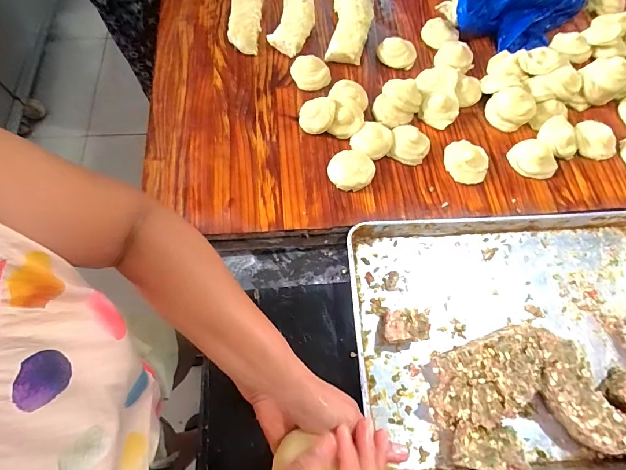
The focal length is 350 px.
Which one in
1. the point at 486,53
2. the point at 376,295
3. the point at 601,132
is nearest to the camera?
the point at 376,295

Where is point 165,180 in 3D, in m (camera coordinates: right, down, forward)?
(-0.274, -0.101, 0.655)

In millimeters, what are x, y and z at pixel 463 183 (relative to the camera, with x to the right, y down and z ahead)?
(285, -97, 671)

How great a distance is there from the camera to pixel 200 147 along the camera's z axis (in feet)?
2.22

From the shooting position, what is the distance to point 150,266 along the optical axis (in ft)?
1.03

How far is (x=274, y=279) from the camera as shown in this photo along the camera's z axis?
644mm

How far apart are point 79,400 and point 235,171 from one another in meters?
0.49

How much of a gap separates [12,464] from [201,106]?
0.65 meters

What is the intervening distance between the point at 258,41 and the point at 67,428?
76.8 cm

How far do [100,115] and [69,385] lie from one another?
1.69 meters

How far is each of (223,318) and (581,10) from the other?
1.13 metres

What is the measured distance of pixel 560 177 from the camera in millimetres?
680

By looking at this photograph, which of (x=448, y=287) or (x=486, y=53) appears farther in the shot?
(x=486, y=53)

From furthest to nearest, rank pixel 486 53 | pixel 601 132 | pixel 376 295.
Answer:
pixel 486 53 > pixel 601 132 > pixel 376 295

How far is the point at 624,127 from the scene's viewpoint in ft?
2.41

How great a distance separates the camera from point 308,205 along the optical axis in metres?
0.64

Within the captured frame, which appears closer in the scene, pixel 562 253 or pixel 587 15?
pixel 562 253

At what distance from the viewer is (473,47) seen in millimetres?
824

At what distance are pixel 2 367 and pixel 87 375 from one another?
0.197 ft

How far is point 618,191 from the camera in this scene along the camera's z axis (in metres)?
0.68

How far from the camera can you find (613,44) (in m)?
0.79

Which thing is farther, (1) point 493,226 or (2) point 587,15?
(2) point 587,15

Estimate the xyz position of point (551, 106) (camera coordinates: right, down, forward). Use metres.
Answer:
(0.484, -0.260, 0.717)
